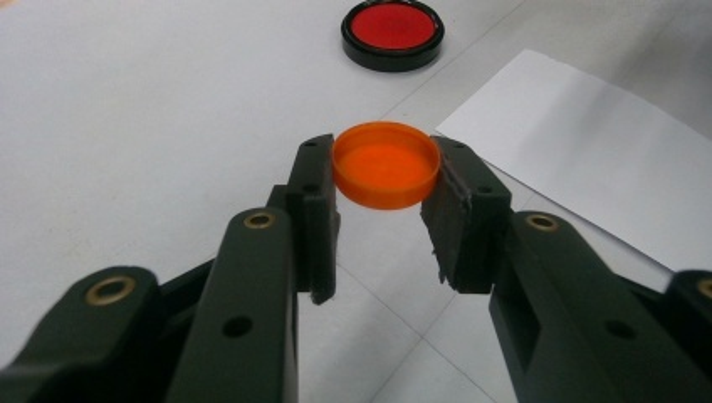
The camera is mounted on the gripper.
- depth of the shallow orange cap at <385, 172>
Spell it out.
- Four inches.
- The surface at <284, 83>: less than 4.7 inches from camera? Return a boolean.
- False
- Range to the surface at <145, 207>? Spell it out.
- Seven inches.
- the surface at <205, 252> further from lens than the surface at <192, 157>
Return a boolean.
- False
